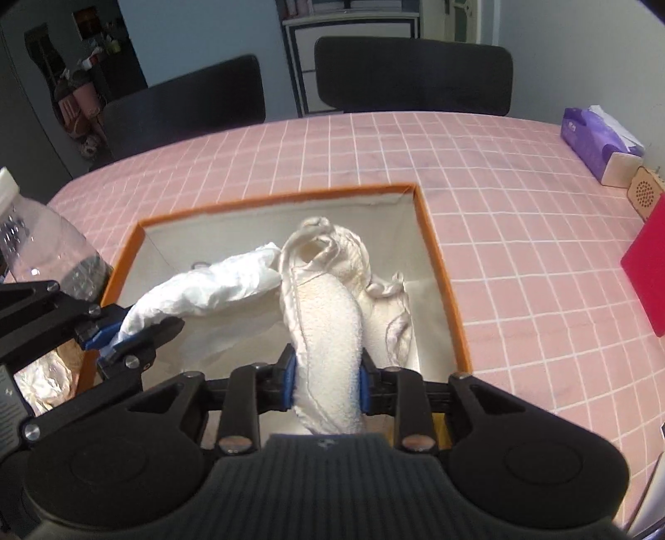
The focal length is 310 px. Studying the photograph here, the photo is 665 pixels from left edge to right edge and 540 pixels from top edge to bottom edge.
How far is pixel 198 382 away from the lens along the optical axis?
7.9 centimetres

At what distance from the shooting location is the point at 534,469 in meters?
0.044

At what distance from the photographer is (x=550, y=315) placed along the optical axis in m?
0.242

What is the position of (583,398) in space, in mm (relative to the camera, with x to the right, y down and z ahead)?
(226, 104, 190)

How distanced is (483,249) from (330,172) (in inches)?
8.57

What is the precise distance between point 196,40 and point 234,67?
1.345 meters

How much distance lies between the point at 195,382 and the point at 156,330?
0.355 ft

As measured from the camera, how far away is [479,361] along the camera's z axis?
232 mm

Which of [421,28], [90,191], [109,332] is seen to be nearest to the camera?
[109,332]

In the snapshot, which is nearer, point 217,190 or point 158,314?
point 158,314

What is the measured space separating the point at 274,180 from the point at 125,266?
0.253 meters

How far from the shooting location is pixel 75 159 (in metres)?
1.918

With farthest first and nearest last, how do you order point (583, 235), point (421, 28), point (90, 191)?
point (421, 28), point (90, 191), point (583, 235)

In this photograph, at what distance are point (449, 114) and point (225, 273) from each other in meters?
0.502

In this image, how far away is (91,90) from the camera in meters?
1.744

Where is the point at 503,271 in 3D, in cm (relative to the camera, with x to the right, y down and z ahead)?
(17.7, -0.9, 27.7)

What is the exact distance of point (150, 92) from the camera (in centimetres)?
51.1

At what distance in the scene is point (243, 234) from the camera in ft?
0.735

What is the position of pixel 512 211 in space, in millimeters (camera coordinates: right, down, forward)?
(224, -83, 323)

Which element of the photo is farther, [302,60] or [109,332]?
[302,60]

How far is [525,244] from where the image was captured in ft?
0.961

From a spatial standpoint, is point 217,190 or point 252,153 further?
point 252,153

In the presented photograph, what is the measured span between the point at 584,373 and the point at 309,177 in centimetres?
39.1
